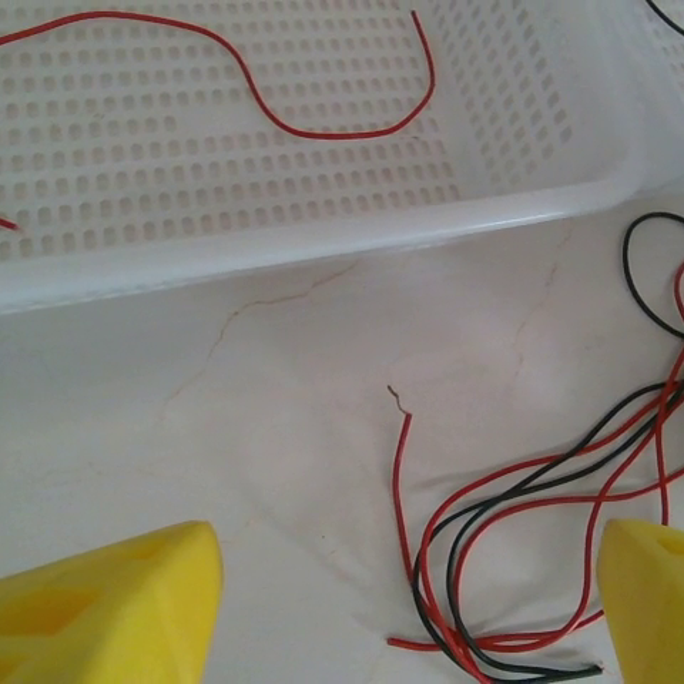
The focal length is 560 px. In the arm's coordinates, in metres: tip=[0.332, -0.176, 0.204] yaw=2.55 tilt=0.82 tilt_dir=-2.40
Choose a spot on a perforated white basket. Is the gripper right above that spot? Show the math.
Perforated white basket: pixel (118, 136)
Spot straight below the gripper: (316, 544)
Error right in the picture: about -0.114 m
Error up in the picture: about 0.207 m
Picture right, in the arm's axes = (cos(yaw), sin(yaw)) = (cos(2.55), sin(2.55)) = (-0.830, 0.558)
Picture up, in the arm's axes = (-sin(yaw), cos(yaw)) = (-0.558, -0.830)
Move = error right * picture right + error up * picture up = -0.114 * (-0.830, 0.558) + 0.207 * (-0.558, -0.830) = (-0.021, -0.235) m
Goal = tip + move = (0.332, -0.176) + (-0.021, -0.235) = (0.311, -0.411) m
Distance to move = sqrt((-0.021)^2 + (-0.235)^2) = 0.236 m
Lined up (within 0.02 m)? 0.236 >= 0.02, so no
